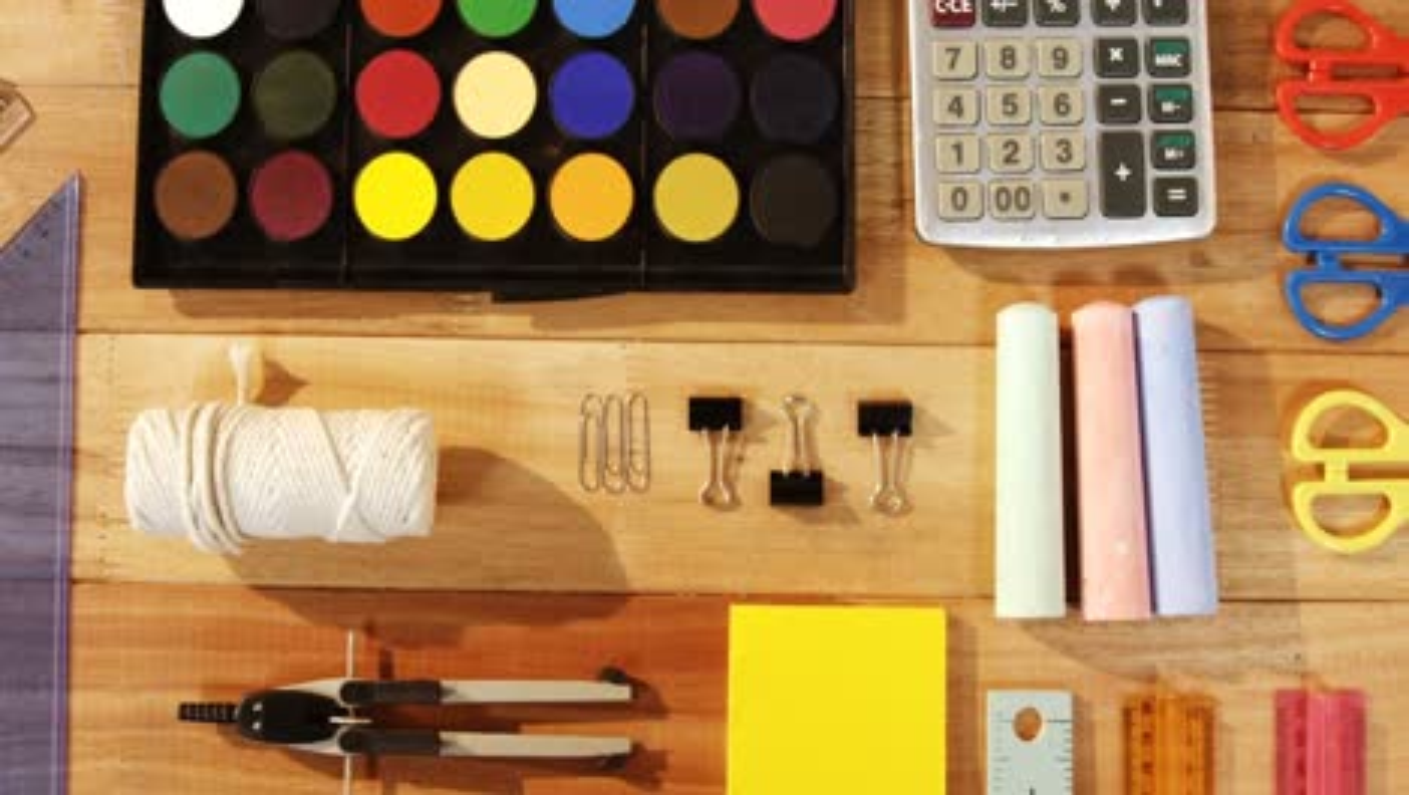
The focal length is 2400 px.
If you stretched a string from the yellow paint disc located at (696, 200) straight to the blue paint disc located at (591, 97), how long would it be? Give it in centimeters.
~5.2 centimetres
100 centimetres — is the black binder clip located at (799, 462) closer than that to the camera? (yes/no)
yes
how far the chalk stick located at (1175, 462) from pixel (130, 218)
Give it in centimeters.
It's about 37.7 centimetres.
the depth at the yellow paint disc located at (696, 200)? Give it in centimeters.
The yellow paint disc located at (696, 200) sits about 84.4 centimetres away.
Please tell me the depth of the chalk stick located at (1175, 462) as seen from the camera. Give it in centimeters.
82.3 centimetres or so.
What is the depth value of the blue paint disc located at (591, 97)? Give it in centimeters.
Close to 84.5 centimetres.
